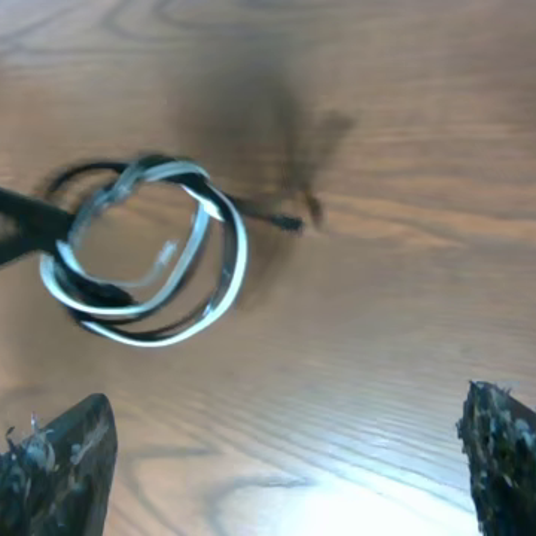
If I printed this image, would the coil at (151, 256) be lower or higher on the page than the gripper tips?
Higher

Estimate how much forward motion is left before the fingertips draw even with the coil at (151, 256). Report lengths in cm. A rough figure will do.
36 centimeters

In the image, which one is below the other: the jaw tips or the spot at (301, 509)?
The spot at (301, 509)

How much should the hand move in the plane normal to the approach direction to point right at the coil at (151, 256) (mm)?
Left: 124 millimeters, then down: 115 millimeters

